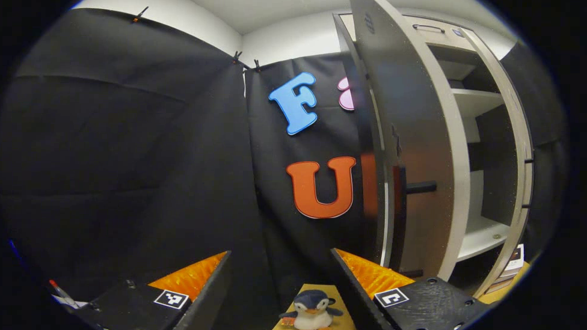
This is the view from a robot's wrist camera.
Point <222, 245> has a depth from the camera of 69 centimetres.
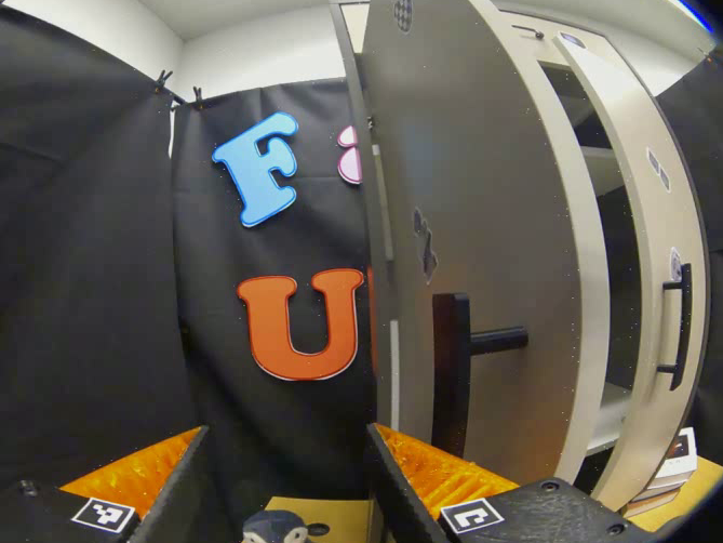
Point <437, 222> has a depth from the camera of 23 centimetres.
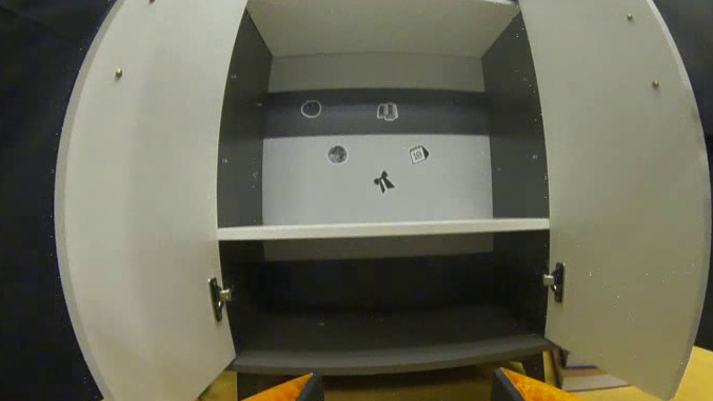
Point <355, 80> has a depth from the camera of 68 centimetres.
